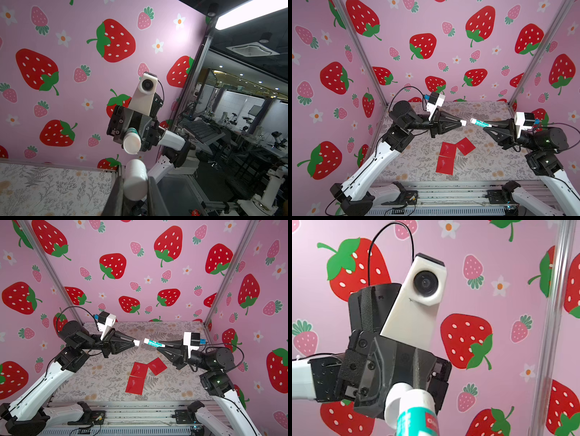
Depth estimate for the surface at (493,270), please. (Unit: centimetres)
84.7 centimeters
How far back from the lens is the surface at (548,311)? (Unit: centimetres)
91.6 centimeters
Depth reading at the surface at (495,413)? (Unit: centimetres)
90.1 centimeters
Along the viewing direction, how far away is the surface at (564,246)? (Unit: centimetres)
88.6 centimeters
